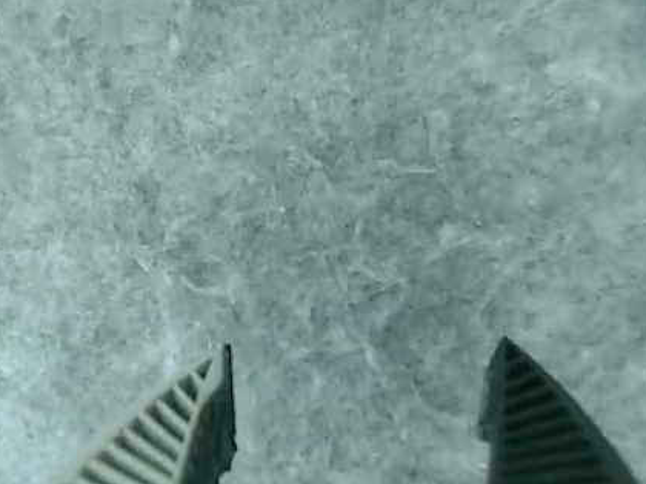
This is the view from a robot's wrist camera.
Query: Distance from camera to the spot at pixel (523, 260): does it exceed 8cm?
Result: yep
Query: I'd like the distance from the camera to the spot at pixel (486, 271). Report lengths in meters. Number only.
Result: 0.186
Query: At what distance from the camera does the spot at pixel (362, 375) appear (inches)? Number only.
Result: 7.1
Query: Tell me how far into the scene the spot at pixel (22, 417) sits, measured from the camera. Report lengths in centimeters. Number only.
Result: 18.0
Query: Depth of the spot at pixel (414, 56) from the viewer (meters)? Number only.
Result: 0.198
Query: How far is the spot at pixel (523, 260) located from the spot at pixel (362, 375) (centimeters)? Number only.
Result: 5.3
